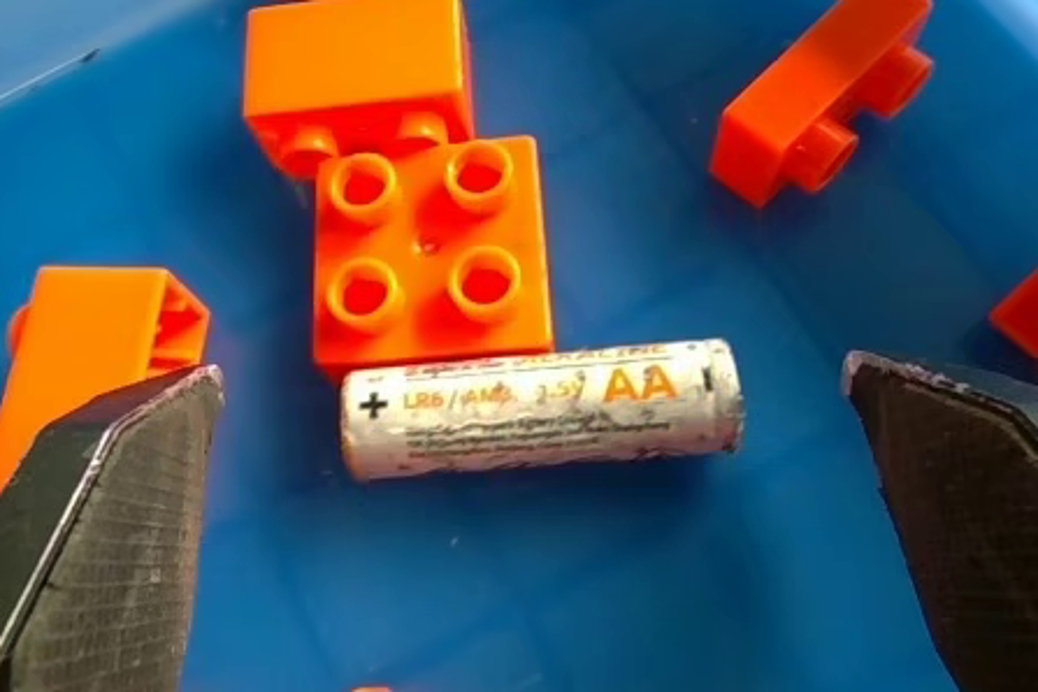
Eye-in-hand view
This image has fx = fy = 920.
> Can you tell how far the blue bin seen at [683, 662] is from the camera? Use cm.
11cm
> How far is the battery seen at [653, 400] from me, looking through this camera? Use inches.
4in
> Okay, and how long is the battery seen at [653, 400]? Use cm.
5cm
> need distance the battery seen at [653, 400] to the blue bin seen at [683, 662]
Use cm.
3cm
